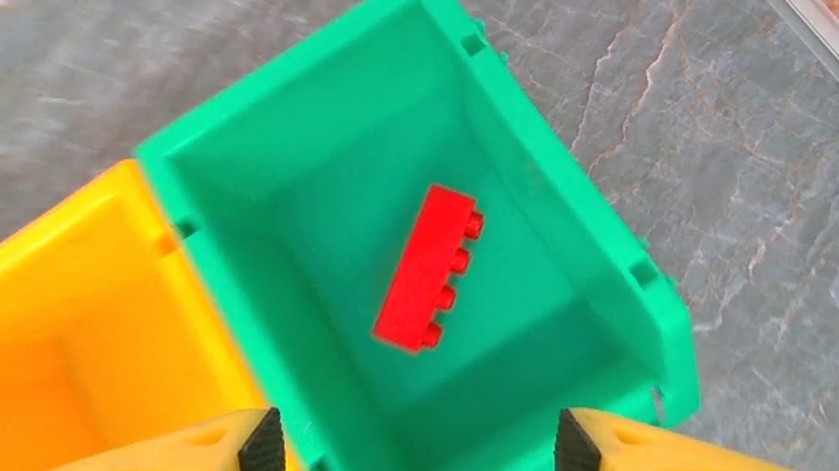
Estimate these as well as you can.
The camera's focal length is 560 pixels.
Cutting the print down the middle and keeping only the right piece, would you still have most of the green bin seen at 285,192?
no
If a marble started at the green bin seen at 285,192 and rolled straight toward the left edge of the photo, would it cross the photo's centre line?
no
